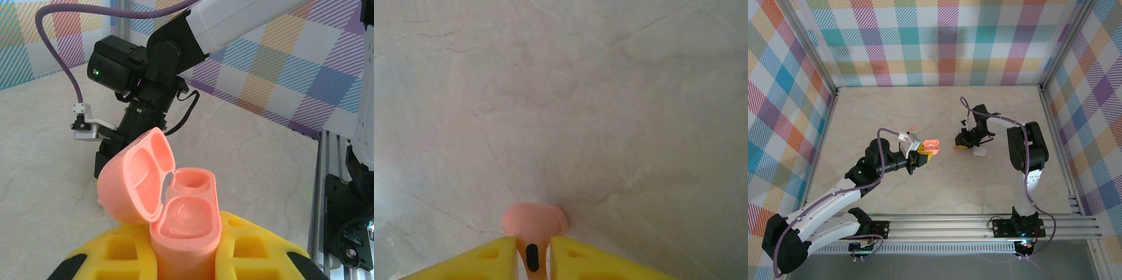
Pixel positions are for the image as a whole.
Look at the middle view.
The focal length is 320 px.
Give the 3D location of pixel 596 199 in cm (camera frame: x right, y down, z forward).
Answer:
(1.0, 1.7, 9.6)

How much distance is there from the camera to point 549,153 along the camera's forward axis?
101 mm

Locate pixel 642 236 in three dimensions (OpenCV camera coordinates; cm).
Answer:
(2.2, 2.6, 9.1)

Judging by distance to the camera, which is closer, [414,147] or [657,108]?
[657,108]

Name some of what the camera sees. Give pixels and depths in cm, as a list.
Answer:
- salmon-pink earbud [533, 223]: 9.7 cm

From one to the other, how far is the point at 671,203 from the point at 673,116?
2.2 cm

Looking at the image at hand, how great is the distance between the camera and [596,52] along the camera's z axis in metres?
0.079

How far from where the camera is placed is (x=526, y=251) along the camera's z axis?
0.095 meters

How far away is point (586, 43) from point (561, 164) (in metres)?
0.038

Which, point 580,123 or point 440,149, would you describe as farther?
point 440,149

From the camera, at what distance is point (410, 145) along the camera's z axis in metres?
0.160

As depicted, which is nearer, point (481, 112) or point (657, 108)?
point (657, 108)

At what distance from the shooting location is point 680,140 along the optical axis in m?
0.075

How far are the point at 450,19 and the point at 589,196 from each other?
0.076 m

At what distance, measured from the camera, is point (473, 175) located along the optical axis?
13.3 cm

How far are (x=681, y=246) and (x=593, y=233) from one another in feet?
0.088

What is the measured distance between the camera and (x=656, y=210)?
0.279 feet

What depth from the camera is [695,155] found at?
74 millimetres
